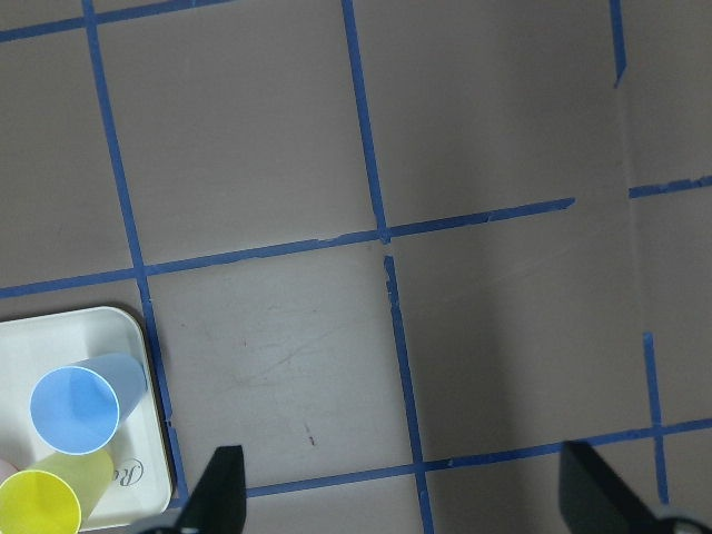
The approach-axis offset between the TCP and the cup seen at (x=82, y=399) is 29.0 cm.
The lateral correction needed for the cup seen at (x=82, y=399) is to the left.
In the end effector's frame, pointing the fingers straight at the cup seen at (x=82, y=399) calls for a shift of 25.9 cm to the left and 9.1 cm down.
